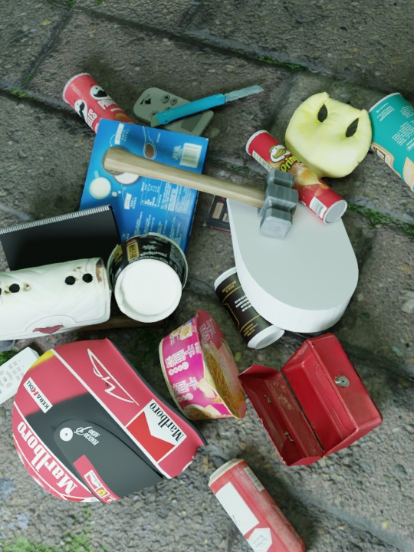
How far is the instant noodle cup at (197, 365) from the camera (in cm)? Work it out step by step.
Opposite edges: (199, 310), (239, 418)
Physical size parallel to the image plane ~ 17.9 cm
Size in the image = sqrt((239 - 199)**2 + (418 - 310)**2) = 115 px
Focal length ~ 700 px
Distance from the camera = focal length * physical size / size in the image = 700 * 17.9 / 115 = 109.0 cm
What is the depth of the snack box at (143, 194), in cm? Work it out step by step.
Opposite edges: (147, 126), (124, 240)
Physical size parallel to the image plane ~ 20.3 cm
Size in the image = sqrt((147 - 124)**2 + (240 - 126)**2) = 116 px
Distance from the camera = focal length * physical size / size in the image = 700 * 20.3 / 116 = 122.5 cm
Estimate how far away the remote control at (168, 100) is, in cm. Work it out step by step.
Opposite edges: (136, 100), (206, 128)
Physical size parallel to the image plane ~ 14.5 cm
Size in the image = sqrt((206 - 136)**2 + (128 - 100)**2) = 75 px
Distance from the camera = focal length * physical size / size in the image = 700 * 14.5 / 75 = 135.3 cm
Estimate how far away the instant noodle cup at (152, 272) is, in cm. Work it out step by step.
Opposite edges: (149, 233), (149, 322)
Physical size parallel to the image plane ~ 14.5 cm
Size in the image = 322 - 233 = 89 px
Distance from the camera = focal length * physical size / size in the image = 700 * 14.5 / 89 = 114.0 cm
